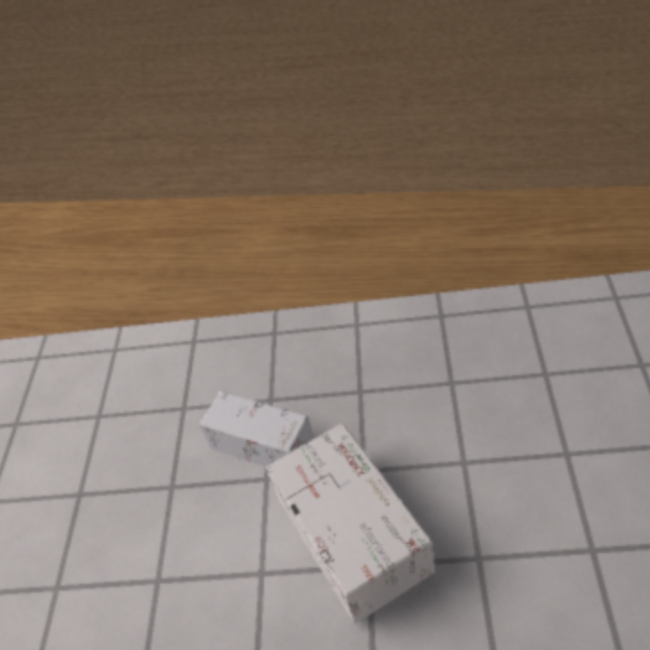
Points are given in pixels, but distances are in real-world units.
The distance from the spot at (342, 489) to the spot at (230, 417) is 7.9 cm.
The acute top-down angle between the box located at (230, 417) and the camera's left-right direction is 24°.
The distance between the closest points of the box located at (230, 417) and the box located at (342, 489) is 0.6 cm.
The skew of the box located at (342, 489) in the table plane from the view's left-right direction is 60°.
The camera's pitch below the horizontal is 47°.
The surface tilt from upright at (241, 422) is 90°.
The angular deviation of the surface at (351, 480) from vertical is 90°.
